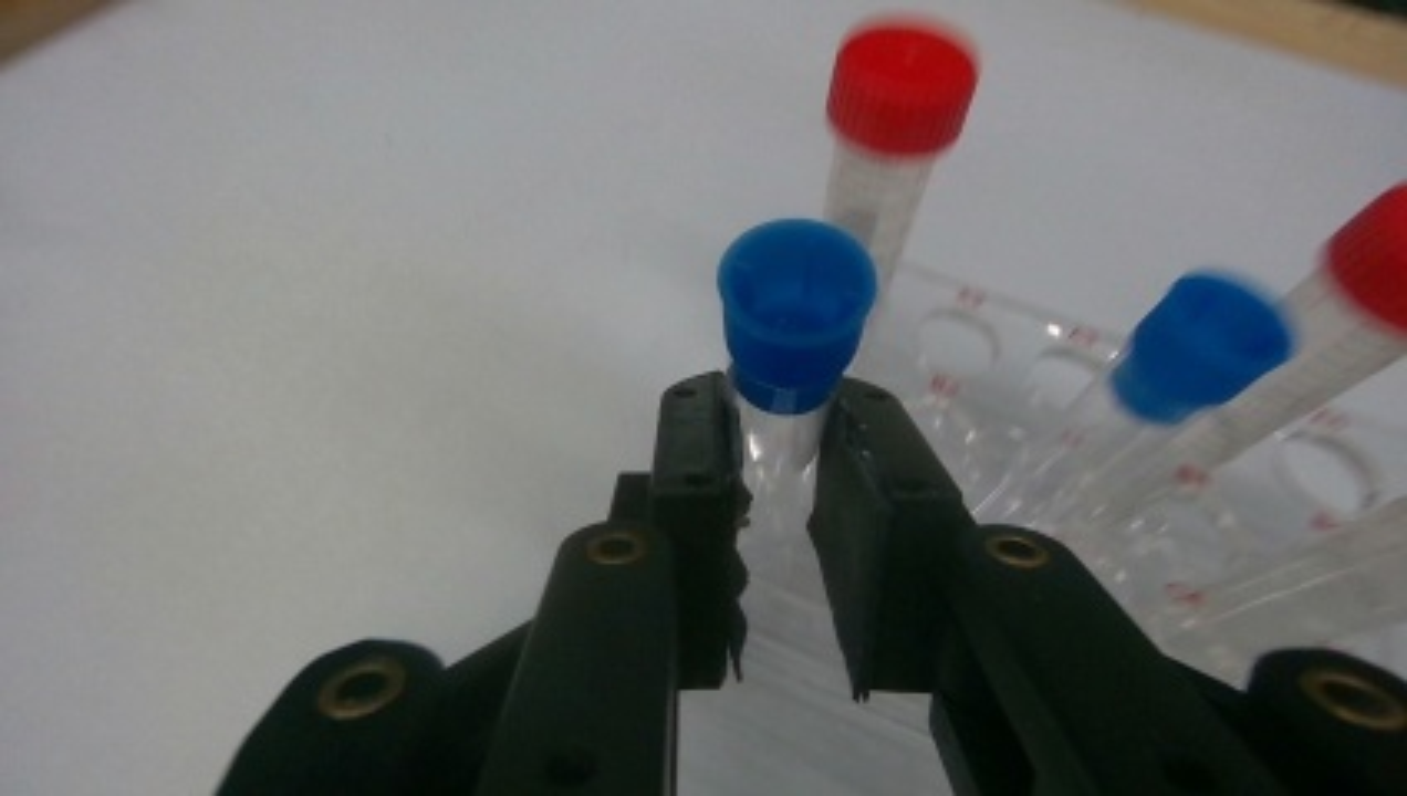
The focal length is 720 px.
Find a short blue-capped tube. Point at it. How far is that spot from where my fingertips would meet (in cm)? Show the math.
Where the fingertips would meet: pixel (759, 439), depth ~ 11.2 cm
Short blue-capped tube: pixel (794, 270), depth ~ 6.9 cm
Forward = object depth - fingertip depth = 6.9 - 11.2 = -4.3 cm
Right of the fingertips ~ 0.0 cm
Down from the fingertips ~ -1.9 cm
Distance = sqrt(forward**2 + right**2 + down**2) = sqrt((-4.3)**2 + 0.0**2 + (-1.9)**2) = 4.7 cm
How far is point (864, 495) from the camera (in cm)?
8.0
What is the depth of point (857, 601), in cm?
8.1
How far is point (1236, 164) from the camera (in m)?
0.281
